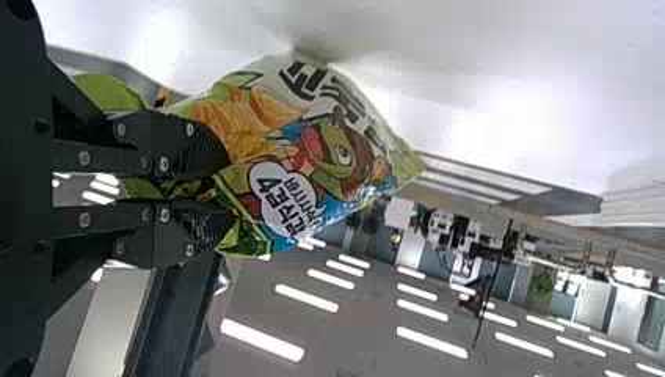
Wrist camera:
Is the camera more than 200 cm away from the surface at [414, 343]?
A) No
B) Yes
B
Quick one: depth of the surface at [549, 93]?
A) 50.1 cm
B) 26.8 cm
B
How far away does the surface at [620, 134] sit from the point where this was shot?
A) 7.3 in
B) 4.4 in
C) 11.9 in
C
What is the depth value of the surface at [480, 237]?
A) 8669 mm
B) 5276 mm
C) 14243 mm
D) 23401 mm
A
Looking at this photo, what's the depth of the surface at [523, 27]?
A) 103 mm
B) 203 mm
B
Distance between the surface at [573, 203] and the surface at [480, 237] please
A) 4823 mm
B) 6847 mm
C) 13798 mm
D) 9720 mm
A
